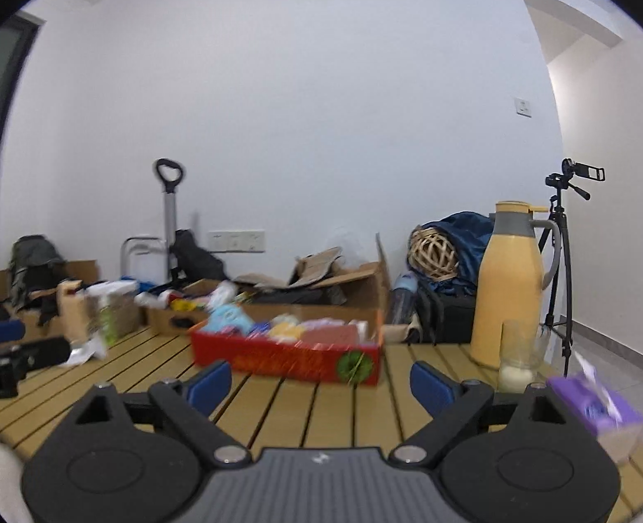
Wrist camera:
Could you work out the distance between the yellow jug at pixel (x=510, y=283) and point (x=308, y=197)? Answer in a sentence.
The 3D distance between the yellow jug at pixel (x=510, y=283) and point (x=308, y=197) comes to 88.4 cm.
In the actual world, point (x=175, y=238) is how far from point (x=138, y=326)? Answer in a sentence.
From point (x=175, y=238) to point (x=138, y=326) it is 44.1 cm.
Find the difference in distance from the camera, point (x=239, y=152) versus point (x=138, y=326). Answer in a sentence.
The depth offset of point (x=239, y=152) relative to point (x=138, y=326) is 52.4 cm.
